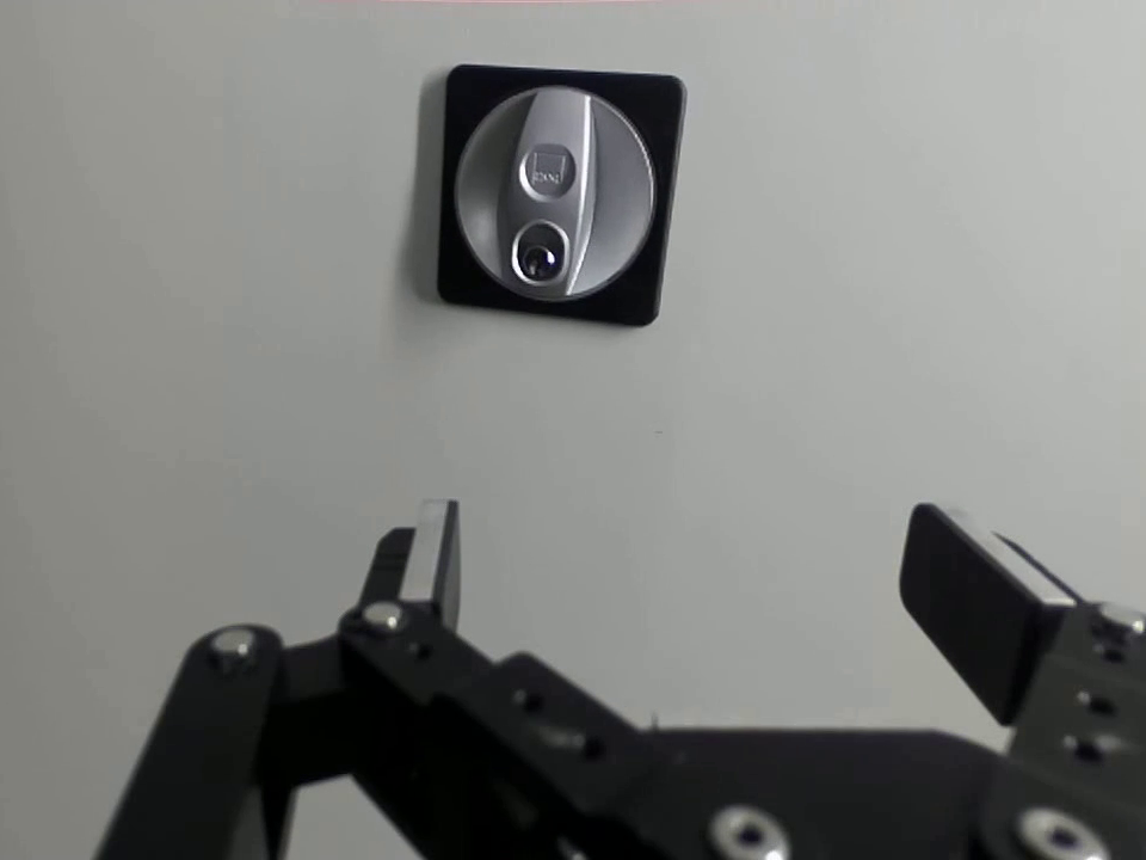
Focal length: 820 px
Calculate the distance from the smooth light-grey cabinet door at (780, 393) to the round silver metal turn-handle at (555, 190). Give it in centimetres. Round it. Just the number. 12
